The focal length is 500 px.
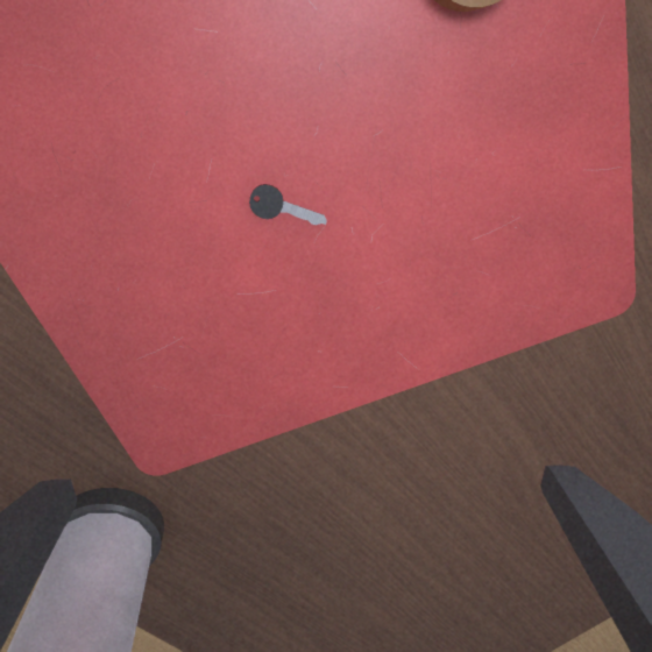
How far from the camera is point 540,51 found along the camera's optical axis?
1.049ft

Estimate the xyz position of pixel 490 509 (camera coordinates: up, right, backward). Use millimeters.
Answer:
(-182, 164, -497)

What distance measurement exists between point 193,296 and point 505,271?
9.27 inches

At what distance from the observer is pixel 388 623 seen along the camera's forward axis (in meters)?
0.553

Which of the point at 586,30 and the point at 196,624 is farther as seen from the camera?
the point at 196,624

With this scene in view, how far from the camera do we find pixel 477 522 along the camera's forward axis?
50.2 cm

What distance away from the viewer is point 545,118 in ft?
1.109

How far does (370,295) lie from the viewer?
0.378m

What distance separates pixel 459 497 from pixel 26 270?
0.416 meters

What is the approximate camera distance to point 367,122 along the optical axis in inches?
12.77

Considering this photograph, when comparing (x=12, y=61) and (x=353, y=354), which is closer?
(x=12, y=61)

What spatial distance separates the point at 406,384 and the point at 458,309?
0.250ft

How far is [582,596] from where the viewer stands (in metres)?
0.580

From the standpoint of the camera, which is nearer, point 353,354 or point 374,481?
point 353,354

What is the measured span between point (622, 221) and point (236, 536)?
0.423 metres

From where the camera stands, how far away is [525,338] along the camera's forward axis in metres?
0.413

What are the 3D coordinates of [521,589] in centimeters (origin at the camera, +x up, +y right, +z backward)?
(-29.5, 21.8, -55.9)
